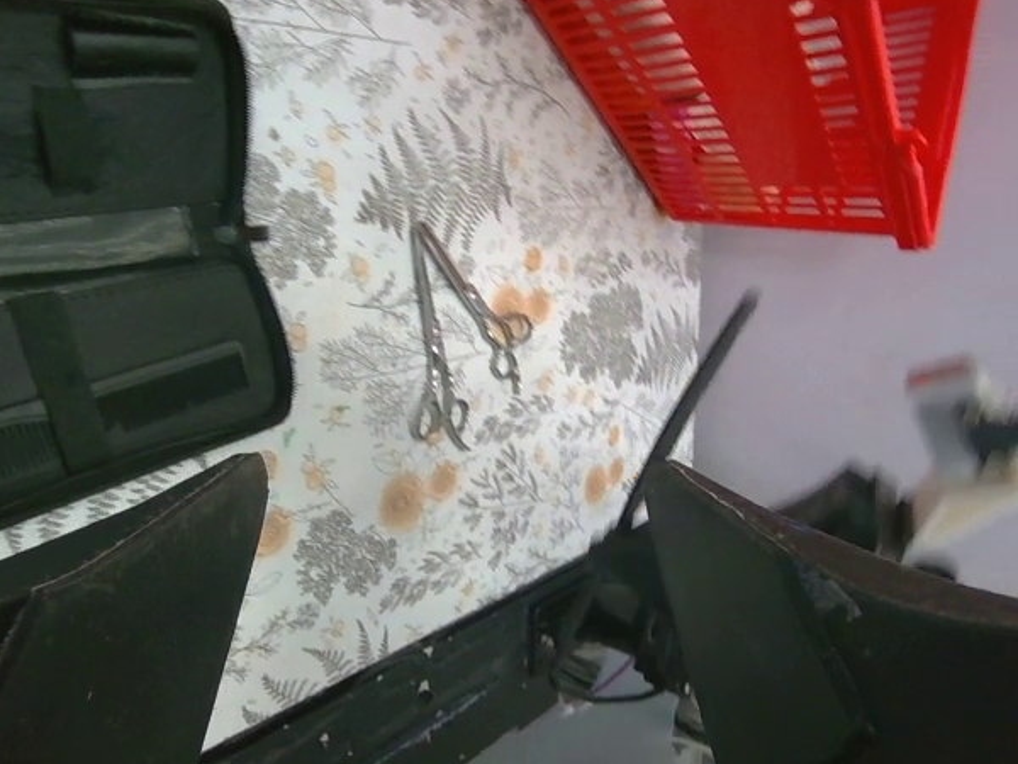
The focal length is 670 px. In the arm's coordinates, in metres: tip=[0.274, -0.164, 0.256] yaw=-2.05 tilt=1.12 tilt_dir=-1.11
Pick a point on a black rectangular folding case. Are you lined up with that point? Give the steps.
Black rectangular folding case: at (107, 331)
Going straight down, the gripper lands at: (72, 408)
Offset right in the image ≈ 0.016 m
Offset up in the image ≈ 0.033 m
Image right, in the arm's axes = (cos(yaw), sin(yaw)) = (cos(-2.05), sin(-2.05)) = (-0.461, -0.887)
Image up, in the arm's axes = (-sin(yaw), cos(yaw)) = (0.887, -0.461)
Move = offset right * image right + offset up * image up = 0.016 * (-0.461, -0.887) + 0.033 * (0.887, -0.461) = (0.022, -0.029) m
New position = tip + move = (0.274, -0.164) + (0.022, -0.029) = (0.296, -0.193) m
Distance to move = sqrt(0.022^2 + (-0.029)^2) = 0.036 m
Lined up (within 0.02 m)? 0.036 >= 0.02, so no
